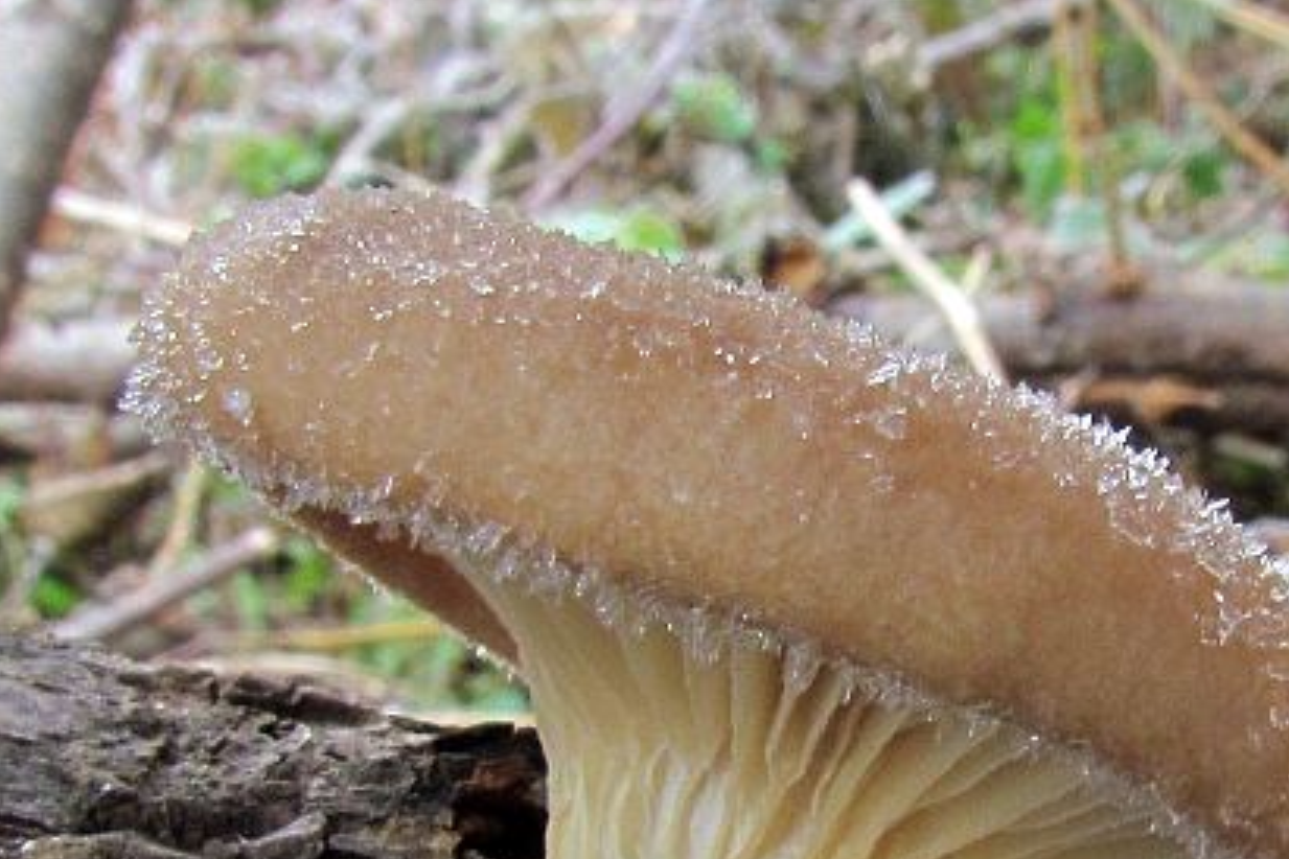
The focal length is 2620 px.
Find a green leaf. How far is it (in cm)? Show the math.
Location: (625, 230)
Opposite edges: (556, 217), (685, 239)
Size in pixels = √((685 − 556)² + (239 − 217)²) = 131 px
Physical size ≈ 3.5 cm
Depth = focal length × physical size / size in pixels = 2620 × 3.5 / 131 = 70.0 cm
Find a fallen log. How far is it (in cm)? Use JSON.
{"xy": [1149, 337], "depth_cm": 72.5}
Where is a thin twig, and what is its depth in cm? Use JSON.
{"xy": [1240, 130], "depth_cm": 77.5}
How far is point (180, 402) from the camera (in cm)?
36.6
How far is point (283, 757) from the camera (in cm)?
41.0
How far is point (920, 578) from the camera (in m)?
0.352
